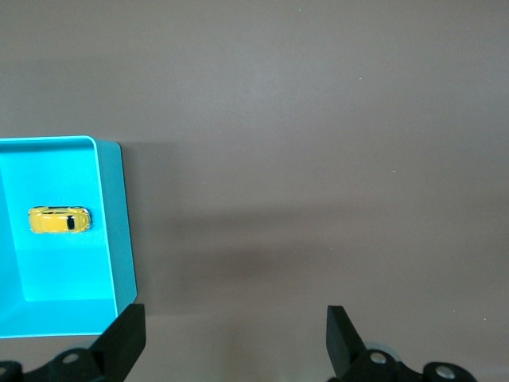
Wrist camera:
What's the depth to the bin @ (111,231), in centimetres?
about 49.7 centimetres
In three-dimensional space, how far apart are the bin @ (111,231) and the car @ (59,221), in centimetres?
about 11.9 centimetres
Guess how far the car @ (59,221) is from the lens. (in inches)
about 21.1 inches
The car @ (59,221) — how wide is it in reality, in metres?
about 0.046 metres
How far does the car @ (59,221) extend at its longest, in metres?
about 0.103 metres
